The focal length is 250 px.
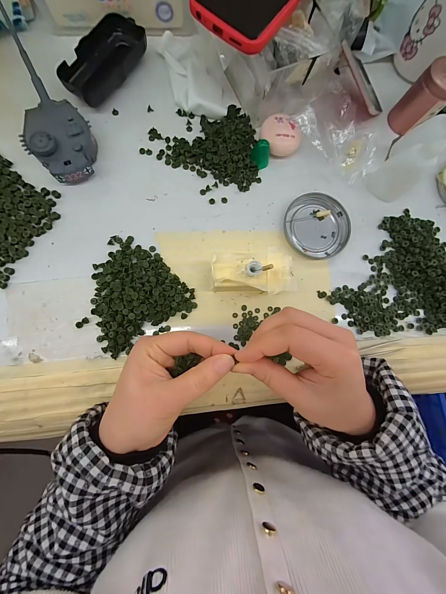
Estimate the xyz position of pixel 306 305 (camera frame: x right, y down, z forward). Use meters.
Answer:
(0.097, 0.010, 0.290)

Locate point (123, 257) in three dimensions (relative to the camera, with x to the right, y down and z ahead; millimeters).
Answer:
(-108, -43, 273)

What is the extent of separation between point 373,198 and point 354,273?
10.0cm

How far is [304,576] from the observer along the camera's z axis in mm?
162

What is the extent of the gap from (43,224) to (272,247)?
0.815 feet

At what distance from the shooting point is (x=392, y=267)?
11.89 inches

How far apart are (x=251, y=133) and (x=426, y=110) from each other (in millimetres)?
208

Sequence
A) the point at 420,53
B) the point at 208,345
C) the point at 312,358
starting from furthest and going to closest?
the point at 420,53, the point at 208,345, the point at 312,358

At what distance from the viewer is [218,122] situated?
1.009 feet

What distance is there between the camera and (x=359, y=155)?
313 millimetres

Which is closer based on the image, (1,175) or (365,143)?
(1,175)

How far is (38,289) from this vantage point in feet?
0.88

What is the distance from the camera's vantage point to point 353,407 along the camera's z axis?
0.18 meters

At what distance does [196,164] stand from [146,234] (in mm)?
103

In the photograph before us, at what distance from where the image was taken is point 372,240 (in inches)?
12.16

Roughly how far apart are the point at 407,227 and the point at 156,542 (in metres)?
0.41

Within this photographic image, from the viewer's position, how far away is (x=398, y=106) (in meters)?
0.32

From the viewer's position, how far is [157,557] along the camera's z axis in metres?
0.17

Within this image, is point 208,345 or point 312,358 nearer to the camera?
point 312,358

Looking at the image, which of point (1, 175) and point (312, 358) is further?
point (1, 175)

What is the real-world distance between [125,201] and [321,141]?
24.7cm

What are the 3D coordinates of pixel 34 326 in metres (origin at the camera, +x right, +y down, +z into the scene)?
(-0.198, 0.031, 0.262)

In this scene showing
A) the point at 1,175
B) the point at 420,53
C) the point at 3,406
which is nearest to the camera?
the point at 3,406
